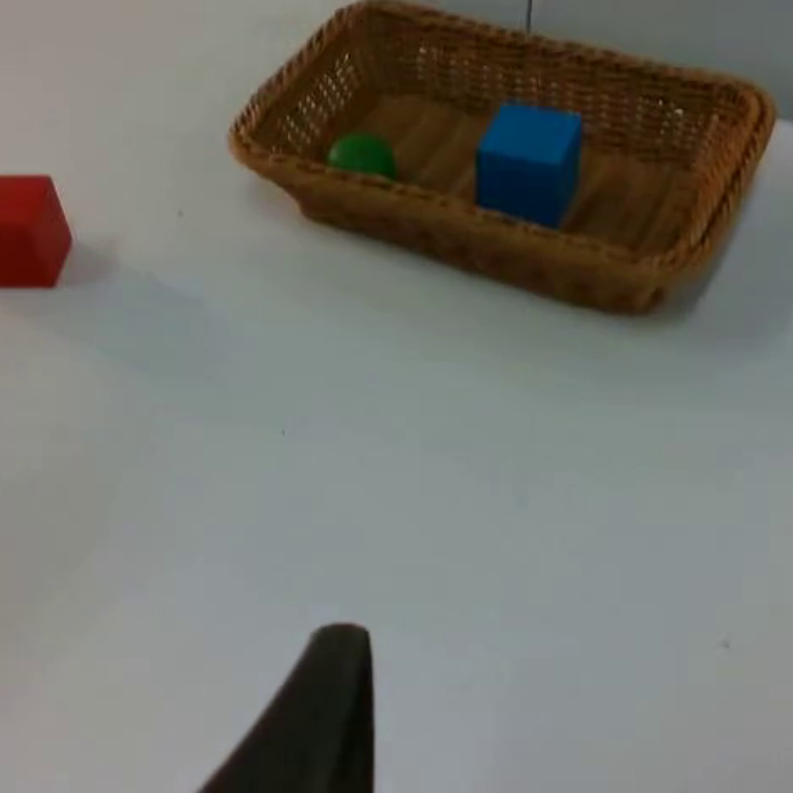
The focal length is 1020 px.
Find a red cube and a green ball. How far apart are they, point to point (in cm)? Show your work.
Red cube: pixel (9, 233), depth ≈ 57.9 cm
Green ball: pixel (357, 152), depth ≈ 60.7 cm
Offset in the image plane ≈ 20.0 cm
Depth offset = 60.7 − 57.9 = 2.8 cm
Straight-line distance = √(offset in the image plane² + depth offset²) = √(20.0² + 2.8²) = 20.2 cm
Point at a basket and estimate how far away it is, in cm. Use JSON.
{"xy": [406, 73], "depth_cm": 70.8}
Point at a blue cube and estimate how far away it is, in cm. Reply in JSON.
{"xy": [529, 149], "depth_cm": 57.8}
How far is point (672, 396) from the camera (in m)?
0.539
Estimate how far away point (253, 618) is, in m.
0.453
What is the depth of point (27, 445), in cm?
52.6
